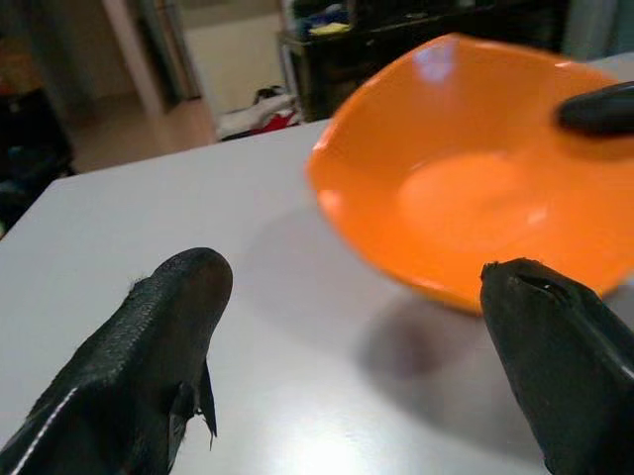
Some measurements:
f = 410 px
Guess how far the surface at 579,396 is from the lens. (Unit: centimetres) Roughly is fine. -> 7
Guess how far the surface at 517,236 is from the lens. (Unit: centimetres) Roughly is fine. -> 25
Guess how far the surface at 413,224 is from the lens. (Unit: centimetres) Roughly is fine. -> 27
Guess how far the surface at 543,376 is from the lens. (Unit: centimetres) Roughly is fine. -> 8
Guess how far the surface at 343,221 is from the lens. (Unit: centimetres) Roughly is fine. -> 24
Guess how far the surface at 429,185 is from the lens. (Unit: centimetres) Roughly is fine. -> 28
